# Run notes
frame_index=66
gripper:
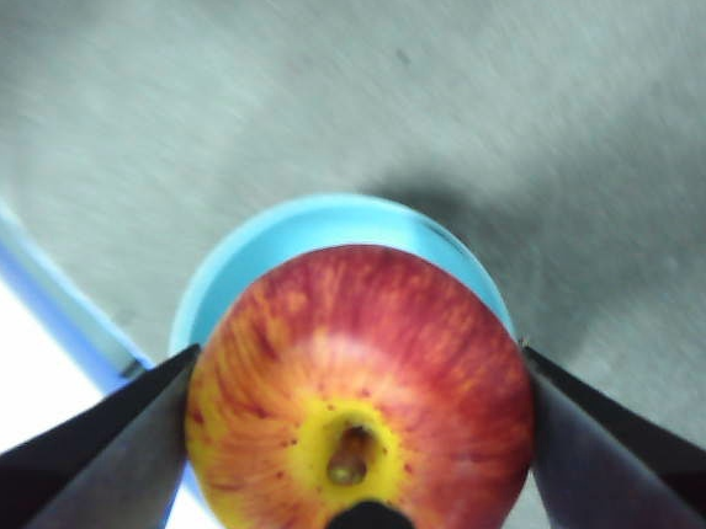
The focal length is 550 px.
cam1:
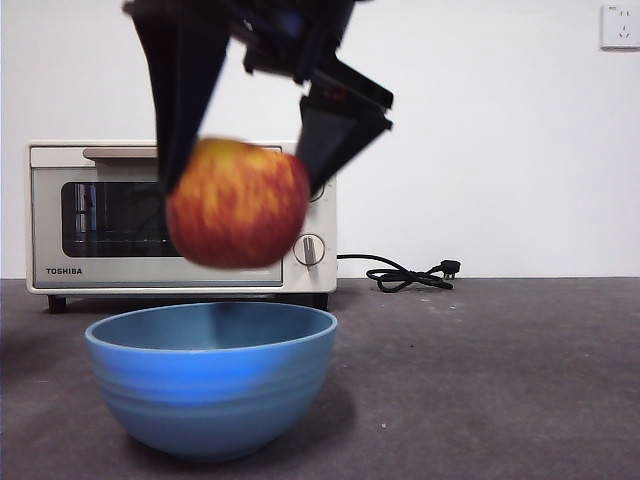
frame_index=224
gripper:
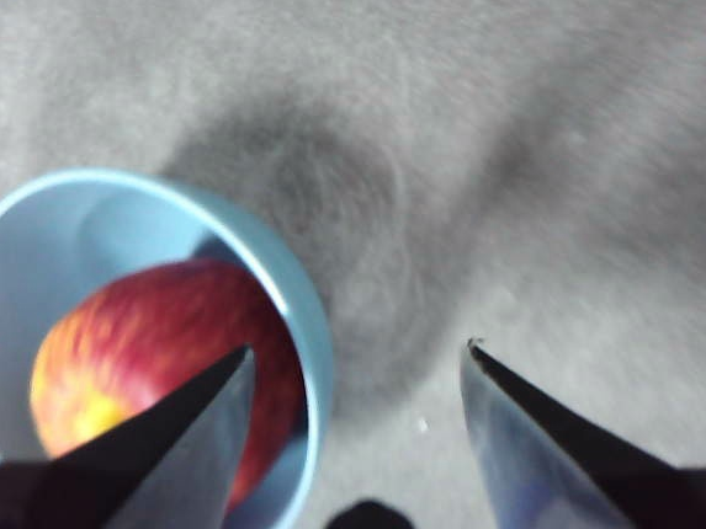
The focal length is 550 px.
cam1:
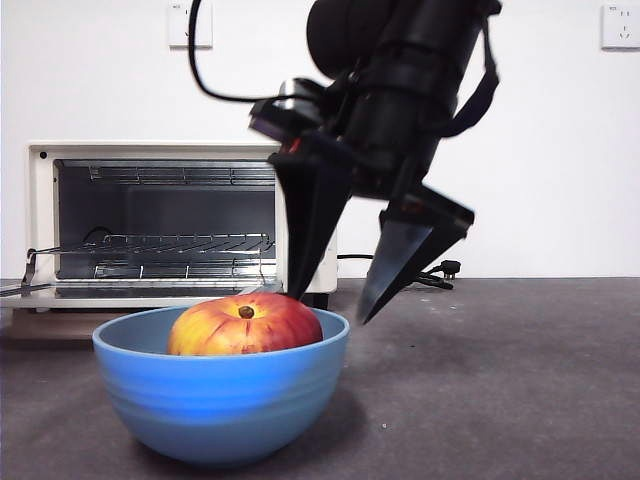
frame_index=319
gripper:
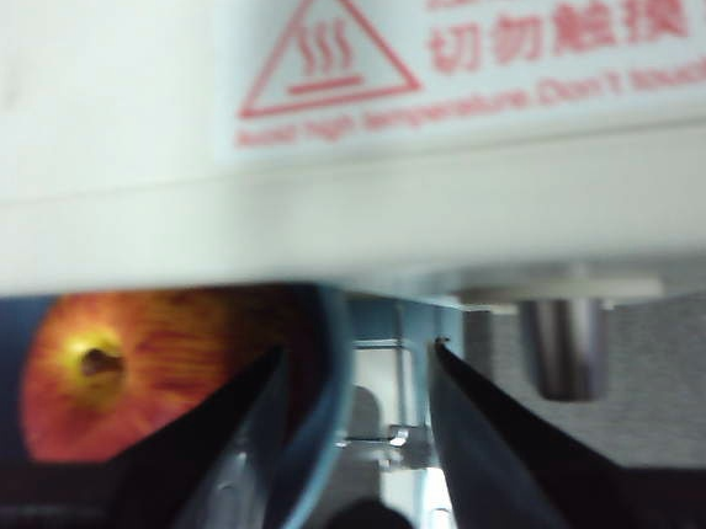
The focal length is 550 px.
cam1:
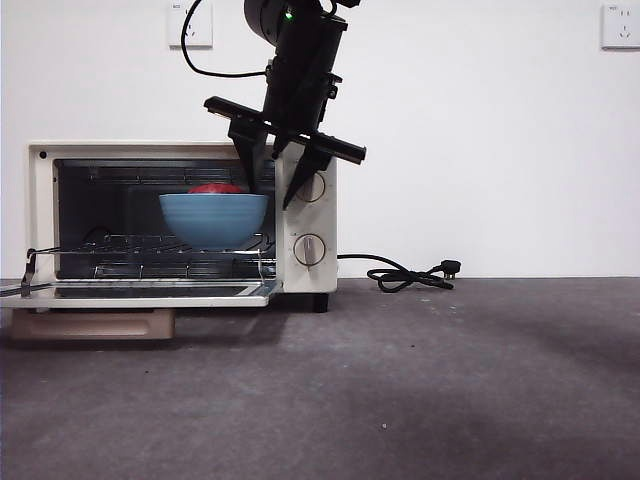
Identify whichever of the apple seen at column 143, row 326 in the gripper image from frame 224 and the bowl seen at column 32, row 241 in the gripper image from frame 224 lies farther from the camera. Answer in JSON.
{"answer": "bowl"}
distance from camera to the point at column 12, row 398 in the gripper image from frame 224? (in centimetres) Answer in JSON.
{"answer_cm": 18.9}
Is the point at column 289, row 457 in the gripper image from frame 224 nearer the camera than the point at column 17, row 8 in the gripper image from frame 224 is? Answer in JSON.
{"answer": true}
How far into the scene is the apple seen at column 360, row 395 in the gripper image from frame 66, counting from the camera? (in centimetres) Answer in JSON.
{"answer_cm": 9.6}
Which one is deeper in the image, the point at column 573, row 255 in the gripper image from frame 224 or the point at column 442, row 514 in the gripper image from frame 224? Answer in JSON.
{"answer": "point at column 442, row 514 in the gripper image from frame 224"}
